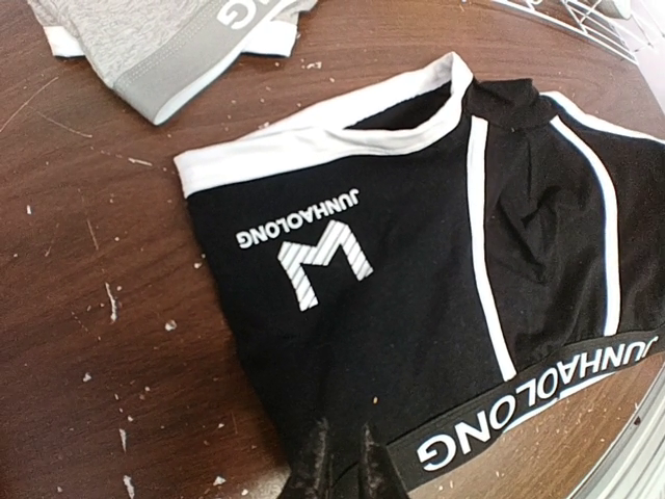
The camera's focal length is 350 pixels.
d(the surface at x=568, y=349, the surface at x=168, y=50) (inches) = 10.9
nearer of the surface at x=263, y=463 and the surface at x=568, y=349 = surface at x=263, y=463
3D distance between the surface at x=321, y=292 and the surface at x=263, y=463 (inches) = 3.0
dist the surface at x=208, y=286 to the surface at x=318, y=242 (inches) = 2.0
the surface at x=318, y=242 range from camera (inches) = 5.8
more distant: the surface at x=208, y=286 or the surface at x=600, y=369 = surface at x=600, y=369
